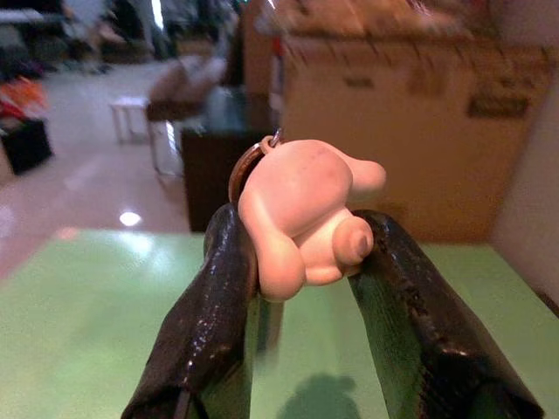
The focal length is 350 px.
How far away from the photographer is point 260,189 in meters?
0.08

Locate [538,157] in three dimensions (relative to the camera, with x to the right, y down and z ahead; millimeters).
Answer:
(324, -61, 440)

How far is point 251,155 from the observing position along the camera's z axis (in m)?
0.10

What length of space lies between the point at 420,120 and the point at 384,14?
0.14m

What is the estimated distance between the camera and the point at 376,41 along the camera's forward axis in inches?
16.39

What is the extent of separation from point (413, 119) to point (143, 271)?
0.38 meters

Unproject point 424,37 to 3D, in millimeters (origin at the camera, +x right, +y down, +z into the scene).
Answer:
(178, -207, 429)

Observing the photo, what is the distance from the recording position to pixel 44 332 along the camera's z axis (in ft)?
1.09

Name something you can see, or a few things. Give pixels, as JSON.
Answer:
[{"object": "metal ring", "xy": [240, 175]}]

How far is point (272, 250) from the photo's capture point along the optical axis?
0.08m

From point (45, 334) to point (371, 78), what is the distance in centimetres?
43.3

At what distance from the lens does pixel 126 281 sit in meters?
0.40

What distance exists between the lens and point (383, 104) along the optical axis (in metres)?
0.43

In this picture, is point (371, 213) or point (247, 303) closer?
point (247, 303)

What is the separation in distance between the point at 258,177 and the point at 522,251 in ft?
1.65

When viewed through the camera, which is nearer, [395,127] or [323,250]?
[323,250]

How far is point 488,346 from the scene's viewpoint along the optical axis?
0.193ft

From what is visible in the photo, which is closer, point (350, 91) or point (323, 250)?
point (323, 250)
